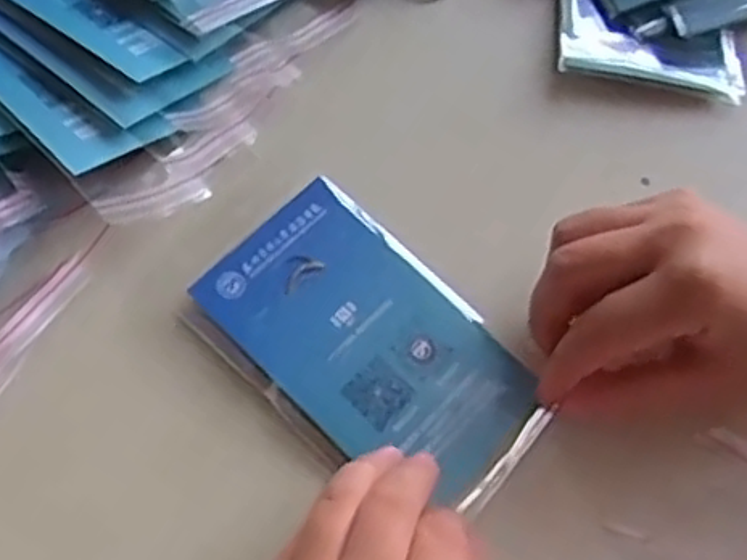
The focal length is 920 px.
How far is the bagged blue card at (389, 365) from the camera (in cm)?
38.1
